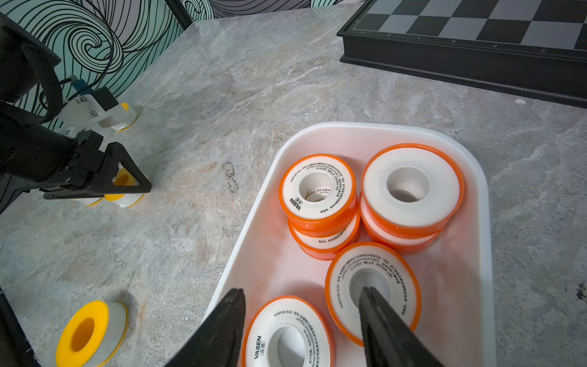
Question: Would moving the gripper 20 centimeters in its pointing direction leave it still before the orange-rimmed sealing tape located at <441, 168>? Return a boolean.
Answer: False

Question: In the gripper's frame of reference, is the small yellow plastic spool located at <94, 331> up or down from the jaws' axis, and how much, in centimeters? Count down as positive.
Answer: 13.5

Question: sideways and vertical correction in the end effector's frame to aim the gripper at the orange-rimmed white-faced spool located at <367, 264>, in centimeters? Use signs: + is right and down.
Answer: (5.5, 4.2)

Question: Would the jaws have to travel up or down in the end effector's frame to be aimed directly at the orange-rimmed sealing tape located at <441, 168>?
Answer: up

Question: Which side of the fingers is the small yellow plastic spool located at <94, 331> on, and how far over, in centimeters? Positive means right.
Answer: -21.0

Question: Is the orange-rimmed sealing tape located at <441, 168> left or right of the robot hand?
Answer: right

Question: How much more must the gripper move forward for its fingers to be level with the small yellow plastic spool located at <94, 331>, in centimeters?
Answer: 6.0

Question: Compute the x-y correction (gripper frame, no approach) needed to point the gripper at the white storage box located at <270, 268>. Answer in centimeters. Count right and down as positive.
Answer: (-2.8, 7.1)

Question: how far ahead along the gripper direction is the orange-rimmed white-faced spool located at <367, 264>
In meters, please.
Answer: 0.059

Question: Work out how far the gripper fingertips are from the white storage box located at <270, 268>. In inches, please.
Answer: 4.4

